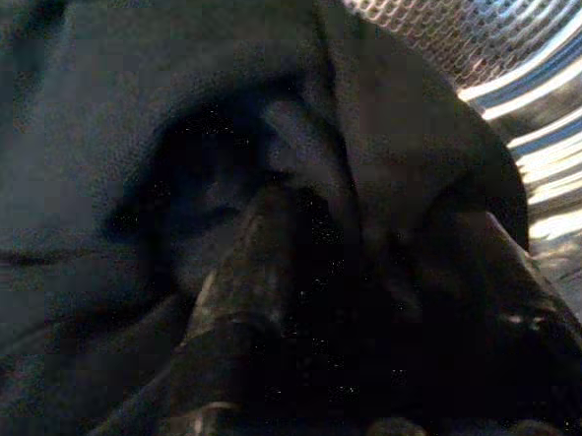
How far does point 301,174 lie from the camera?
8.8 cm

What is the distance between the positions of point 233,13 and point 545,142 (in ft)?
1.374

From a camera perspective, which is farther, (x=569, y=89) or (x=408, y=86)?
(x=569, y=89)

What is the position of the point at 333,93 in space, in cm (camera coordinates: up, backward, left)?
(2.7, -8.4, -0.9)

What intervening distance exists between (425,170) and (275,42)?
0.040 meters

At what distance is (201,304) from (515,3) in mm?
453

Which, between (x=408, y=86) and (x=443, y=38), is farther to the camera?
(x=443, y=38)

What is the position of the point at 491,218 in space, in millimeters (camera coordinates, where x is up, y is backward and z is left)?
(0, -77, -39)

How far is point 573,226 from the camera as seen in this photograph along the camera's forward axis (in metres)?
0.354

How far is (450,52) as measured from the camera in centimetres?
42.6

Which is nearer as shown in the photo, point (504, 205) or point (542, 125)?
point (504, 205)

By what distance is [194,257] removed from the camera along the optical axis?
3.71 inches

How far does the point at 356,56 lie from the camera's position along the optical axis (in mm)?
86

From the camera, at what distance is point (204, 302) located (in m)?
0.061

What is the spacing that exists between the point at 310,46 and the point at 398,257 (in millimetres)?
48

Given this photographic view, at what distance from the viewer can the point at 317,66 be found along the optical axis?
0.082m

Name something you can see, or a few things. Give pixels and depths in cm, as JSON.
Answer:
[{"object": "black garment", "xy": [177, 103], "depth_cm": 7.2}]

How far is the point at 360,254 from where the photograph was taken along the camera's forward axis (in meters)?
0.088
